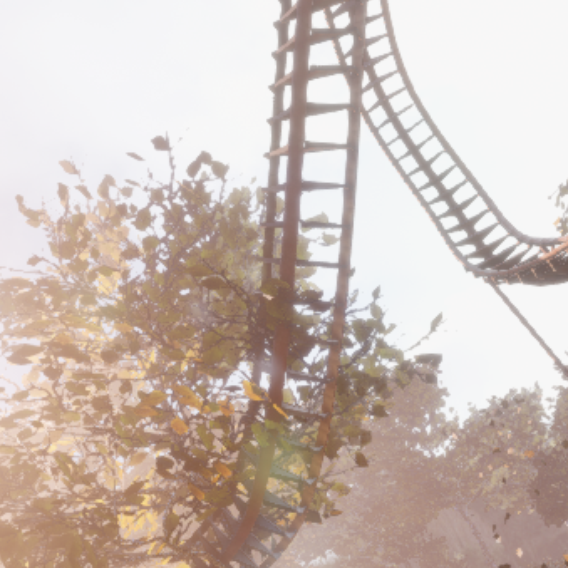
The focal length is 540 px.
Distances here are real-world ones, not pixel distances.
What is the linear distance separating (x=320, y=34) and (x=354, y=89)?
148 centimetres

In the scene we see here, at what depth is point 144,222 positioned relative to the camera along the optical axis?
12.9 m

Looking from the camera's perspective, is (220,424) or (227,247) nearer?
(220,424)

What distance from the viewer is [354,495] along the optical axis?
245 ft

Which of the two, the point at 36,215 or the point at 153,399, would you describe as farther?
the point at 36,215

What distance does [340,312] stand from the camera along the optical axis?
12.8m

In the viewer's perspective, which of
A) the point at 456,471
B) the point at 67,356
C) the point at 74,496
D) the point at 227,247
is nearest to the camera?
the point at 67,356

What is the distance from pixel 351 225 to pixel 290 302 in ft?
8.20

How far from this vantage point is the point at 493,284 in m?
18.7

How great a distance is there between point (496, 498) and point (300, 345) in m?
70.3

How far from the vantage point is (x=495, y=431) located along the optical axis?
6117 cm

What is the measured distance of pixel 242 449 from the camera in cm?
1408

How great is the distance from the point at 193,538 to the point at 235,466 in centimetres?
506

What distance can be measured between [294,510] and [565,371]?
955cm

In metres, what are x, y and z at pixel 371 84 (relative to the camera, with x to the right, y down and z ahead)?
(3.64, -8.46, 23.70)

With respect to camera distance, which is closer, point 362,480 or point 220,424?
point 220,424

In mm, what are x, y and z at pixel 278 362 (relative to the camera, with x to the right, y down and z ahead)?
(-156, 1889, 12568)

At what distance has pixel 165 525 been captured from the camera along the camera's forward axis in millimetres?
12868

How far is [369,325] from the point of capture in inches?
567

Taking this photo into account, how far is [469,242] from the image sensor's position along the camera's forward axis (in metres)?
22.4

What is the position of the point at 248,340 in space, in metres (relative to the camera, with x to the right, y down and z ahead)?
(-0.89, 1.40, 12.83)

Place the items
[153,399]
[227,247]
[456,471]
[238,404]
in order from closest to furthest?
[153,399] < [227,247] < [456,471] < [238,404]

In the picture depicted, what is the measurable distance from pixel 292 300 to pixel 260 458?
14.2 feet
